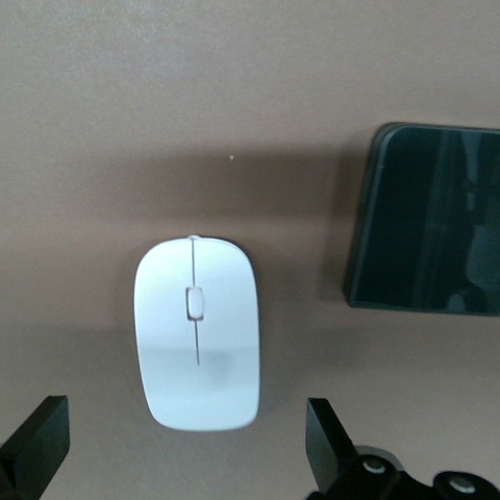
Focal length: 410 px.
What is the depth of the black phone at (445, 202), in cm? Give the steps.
Real span: about 8.4 cm
Edge pixels: (438, 313), (451, 127)
Apparent span = sqrt((451 - 438)^2 + (313 - 127)^2) = 186 px
Distance = focal length * real span / apparent span = 410 * 8.4 / 186 = 18.5 cm
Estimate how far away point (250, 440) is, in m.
0.238
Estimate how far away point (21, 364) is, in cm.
22.1
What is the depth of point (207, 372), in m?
0.205
